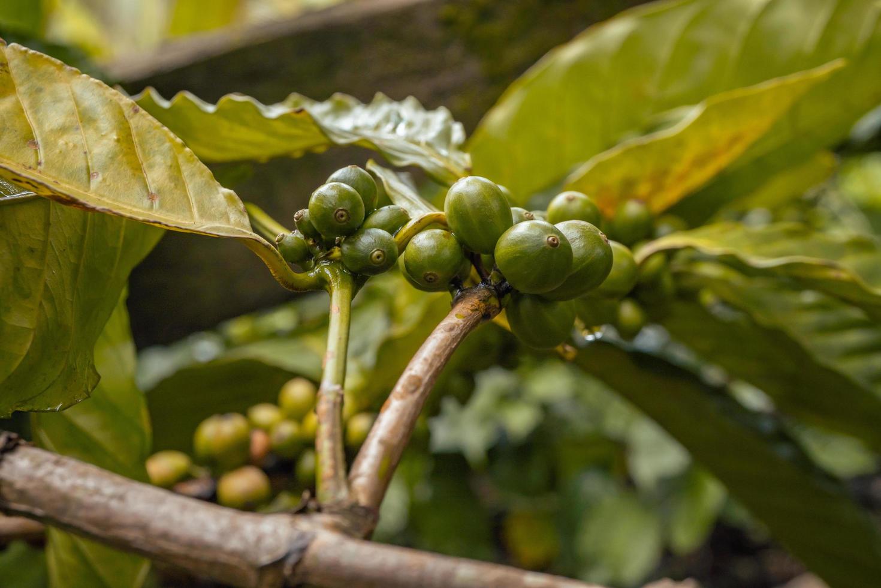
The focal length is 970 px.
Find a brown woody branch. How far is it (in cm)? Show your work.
Position in the image: (414, 395)
Endpoints: (352, 497), (481, 285)
Apparent size = sqrt((481 - 352)**2 + (497 - 285)**2) = 248 px
Actual size ~ 3.6 cm
Depth = focal length * actual size / apparent size = 970 * 3.6 / 248 = 14.1 cm
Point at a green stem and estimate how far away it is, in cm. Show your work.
Position in the image: (333, 390)
Endpoints: (328, 503), (338, 264)
Apparent size = sqrt((338 - 328)**2 + (503 - 264)**2) = 239 px
Actual size ~ 3.5 cm
Depth = focal length * actual size / apparent size = 970 * 3.5 / 239 = 14.2 cm
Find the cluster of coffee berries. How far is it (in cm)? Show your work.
Position in the image: (256, 450)
Endpoints: (151, 481), (372, 414)
Apparent size = sqrt((372 - 151)**2 + (481 - 414)**2) = 231 px
Actual size ~ 6.5 cm
Depth = focal length * actual size / apparent size = 970 * 6.5 / 231 = 27.3 cm
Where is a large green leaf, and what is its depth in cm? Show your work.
Position in the image: (314, 128)
Endpoints: (134, 99), (464, 138)
Apparent size = sqrt((464 - 134)**2 + (138 - 99)**2) = 332 px
Actual size ~ 7.6 cm
Depth = focal length * actual size / apparent size = 970 * 7.6 / 332 = 22.2 cm
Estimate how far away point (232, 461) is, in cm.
27.0
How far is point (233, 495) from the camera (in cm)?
25.6
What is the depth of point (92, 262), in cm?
18.7
